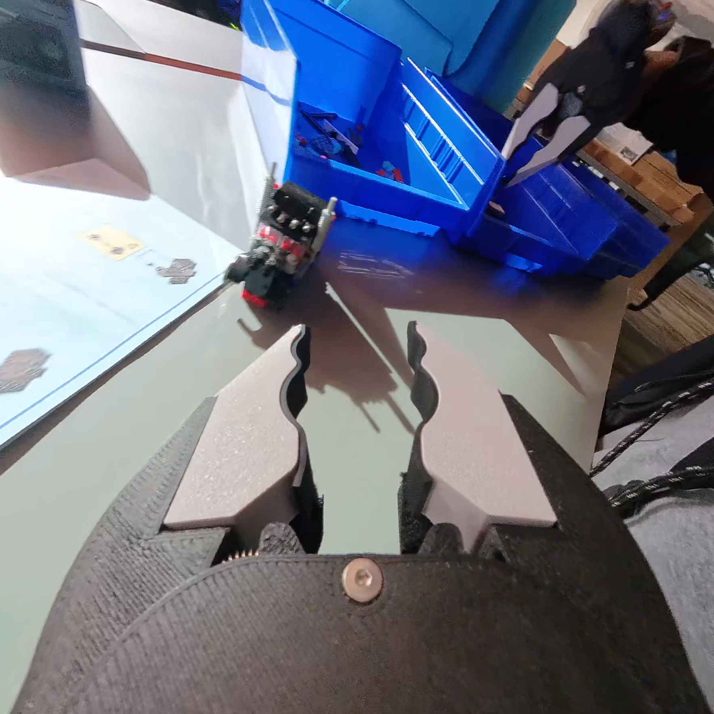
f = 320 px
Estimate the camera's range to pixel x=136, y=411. 149 millimetres.
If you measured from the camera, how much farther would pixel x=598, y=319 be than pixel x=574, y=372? 130 millimetres.
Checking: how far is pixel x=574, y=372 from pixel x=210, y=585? 399 millimetres.
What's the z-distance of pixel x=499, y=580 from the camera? 49 millimetres.
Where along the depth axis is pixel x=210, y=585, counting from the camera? 50 millimetres.
